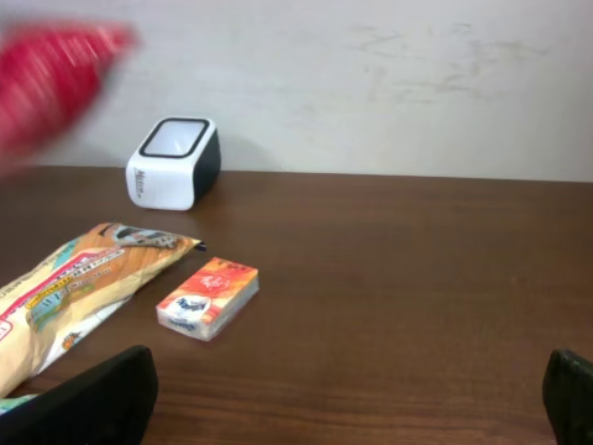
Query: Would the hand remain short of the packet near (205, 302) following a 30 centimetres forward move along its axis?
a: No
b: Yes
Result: a
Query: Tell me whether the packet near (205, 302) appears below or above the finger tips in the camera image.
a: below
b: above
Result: b
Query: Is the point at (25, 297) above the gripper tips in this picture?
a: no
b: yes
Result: b
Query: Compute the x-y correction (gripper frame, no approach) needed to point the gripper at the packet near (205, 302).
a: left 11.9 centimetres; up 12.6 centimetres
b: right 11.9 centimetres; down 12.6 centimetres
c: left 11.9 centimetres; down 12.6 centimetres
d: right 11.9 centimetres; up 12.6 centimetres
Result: c
